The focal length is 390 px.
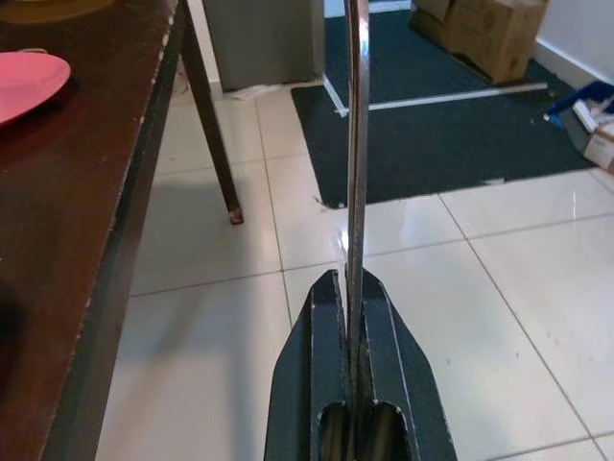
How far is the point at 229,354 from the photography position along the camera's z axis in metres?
0.904

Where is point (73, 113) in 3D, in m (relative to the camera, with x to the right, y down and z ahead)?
(-0.229, -0.112, 0.374)

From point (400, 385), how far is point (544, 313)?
104.8 cm

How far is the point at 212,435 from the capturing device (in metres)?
0.789

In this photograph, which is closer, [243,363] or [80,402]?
[80,402]

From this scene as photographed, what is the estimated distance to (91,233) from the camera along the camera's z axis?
0.830 ft

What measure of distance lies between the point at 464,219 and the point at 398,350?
118.6 centimetres

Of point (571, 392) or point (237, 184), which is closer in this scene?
point (571, 392)

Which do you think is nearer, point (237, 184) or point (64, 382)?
point (64, 382)

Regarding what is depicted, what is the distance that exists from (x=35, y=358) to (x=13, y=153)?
22.5cm

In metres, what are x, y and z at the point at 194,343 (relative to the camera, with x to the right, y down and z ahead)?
(-0.278, 0.271, 0.927)

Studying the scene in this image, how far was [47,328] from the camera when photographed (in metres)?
0.200

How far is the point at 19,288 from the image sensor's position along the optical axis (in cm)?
22.2

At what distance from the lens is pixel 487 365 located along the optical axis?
86.0 centimetres

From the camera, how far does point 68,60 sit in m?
0.472

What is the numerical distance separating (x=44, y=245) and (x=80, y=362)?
0.094m

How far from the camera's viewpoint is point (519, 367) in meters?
0.853

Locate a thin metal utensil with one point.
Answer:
(356, 144)
